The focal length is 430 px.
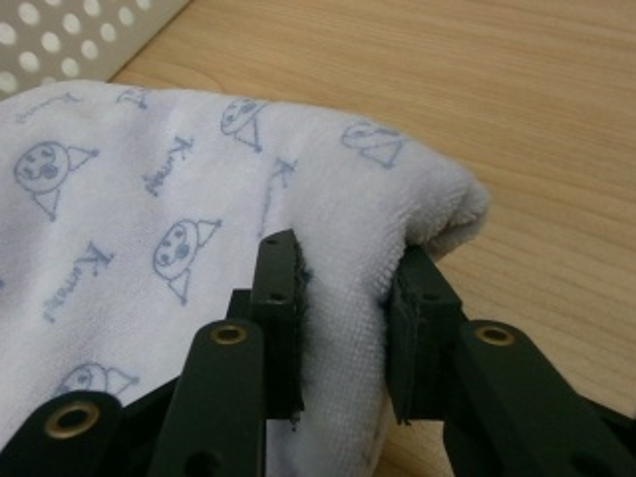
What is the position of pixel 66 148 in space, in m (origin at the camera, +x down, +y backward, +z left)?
(-0.031, -0.145, 0.087)

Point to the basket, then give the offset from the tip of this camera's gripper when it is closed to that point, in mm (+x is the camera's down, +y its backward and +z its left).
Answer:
(26, 38), offset (-102, -85, 142)

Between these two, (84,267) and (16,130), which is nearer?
(84,267)

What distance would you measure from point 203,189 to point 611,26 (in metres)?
0.188

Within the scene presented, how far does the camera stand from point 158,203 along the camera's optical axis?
13.8cm

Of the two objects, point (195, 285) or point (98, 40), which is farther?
point (98, 40)

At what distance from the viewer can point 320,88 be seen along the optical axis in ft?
0.680

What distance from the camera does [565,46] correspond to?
0.627 feet

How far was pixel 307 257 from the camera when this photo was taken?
93 millimetres

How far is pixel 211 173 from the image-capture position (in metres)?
0.139

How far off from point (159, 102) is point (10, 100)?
0.059 meters

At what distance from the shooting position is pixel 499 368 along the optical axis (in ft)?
0.207

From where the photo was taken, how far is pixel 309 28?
0.764 ft

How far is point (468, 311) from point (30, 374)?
12.6 centimetres

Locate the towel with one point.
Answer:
(124, 217)

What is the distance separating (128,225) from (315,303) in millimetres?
74

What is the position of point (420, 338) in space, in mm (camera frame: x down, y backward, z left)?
(17, -74, -17)

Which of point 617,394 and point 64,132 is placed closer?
point 617,394

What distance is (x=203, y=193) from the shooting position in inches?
5.29
